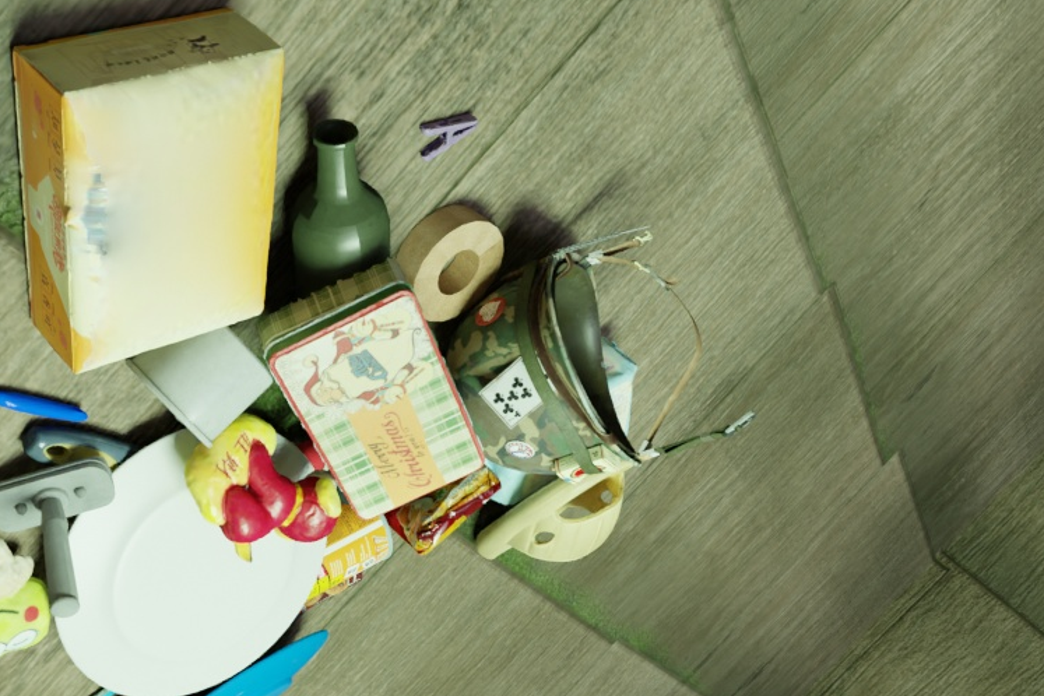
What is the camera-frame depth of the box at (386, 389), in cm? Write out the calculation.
Opposite edges: (323, 289), (419, 498)
Physical size across the line of sight ≈ 16.9 cm
Apparent size = √((419 - 323)² + (498 - 289)²) = 230 px
Focal length ≈ 1280 px
Depth = focal length × physical size / apparent size = 1280 × 16.9 / 230 = 94.1 cm
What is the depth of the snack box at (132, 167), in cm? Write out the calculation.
Opposite edges: (148, 22), (148, 352)
Physical size across the line of sight ≈ 20.2 cm
Apparent size = 352 - 22 = 330 px
Depth = focal length × physical size / apparent size = 1280 × 20.2 / 330 = 78.4 cm
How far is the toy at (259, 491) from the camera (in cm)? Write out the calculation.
Opposite edges: (223, 431), (324, 540)
Physical size across the line of sight ≈ 11.2 cm
Apparent size = √((324 - 223)² + (540 - 431)²) = 149 px
Depth = focal length × physical size / apparent size = 1280 × 11.2 / 149 = 96.2 cm
